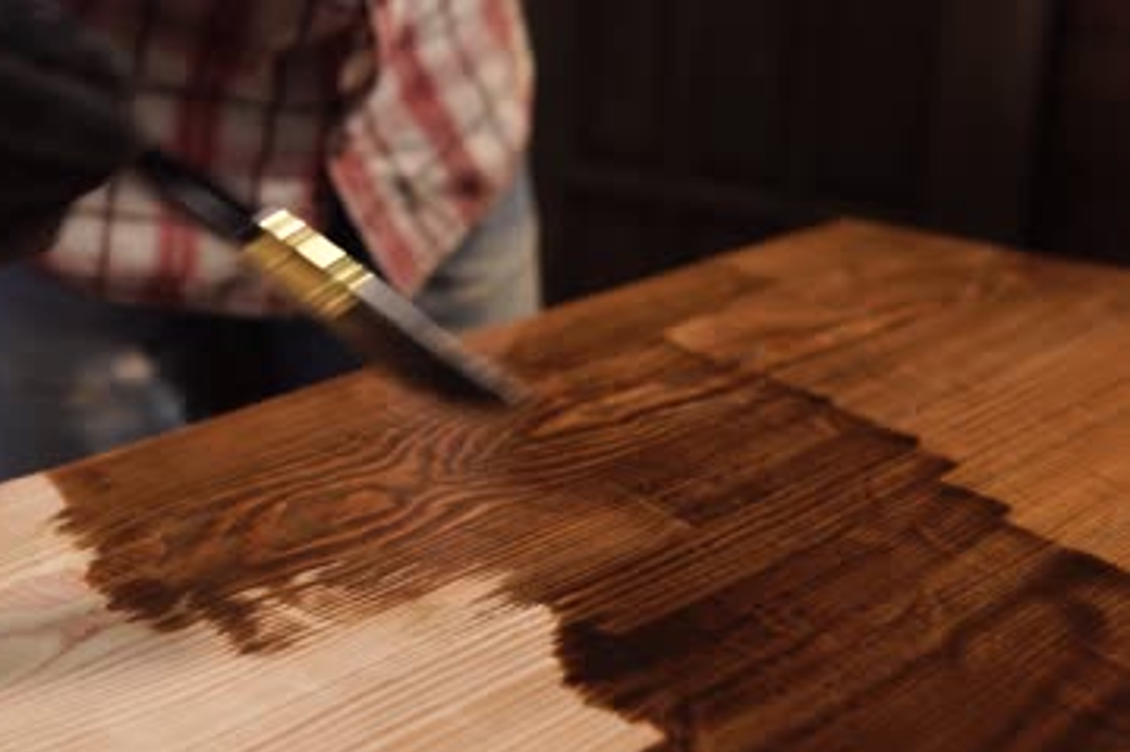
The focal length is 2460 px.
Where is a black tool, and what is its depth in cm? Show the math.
Pixel: (335, 287)
Opposite edges: (140, 155), (517, 401)
Size in pixels = √((517 - 140)² + (401 - 155)²) = 450 px
Real size ≈ 18.7 cm
Depth = focal length · real size / size in pixels = 2460 · 18.7 / 450 = 102.2 cm
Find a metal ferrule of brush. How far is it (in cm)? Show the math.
Pixel: (306, 265)
Opposite edges: (256, 224), (357, 303)
Size in pixels = √((357 - 256)² + (303 - 224)²) = 128 px
Real size ≈ 5.3 cm
Depth = focal length · real size / size in pixels = 2460 · 5.3 / 128 = 101.9 cm
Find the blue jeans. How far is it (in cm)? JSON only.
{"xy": [146, 360], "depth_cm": 133.5}
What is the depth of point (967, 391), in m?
1.228
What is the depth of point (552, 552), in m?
1.077
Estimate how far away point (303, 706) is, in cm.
96.4
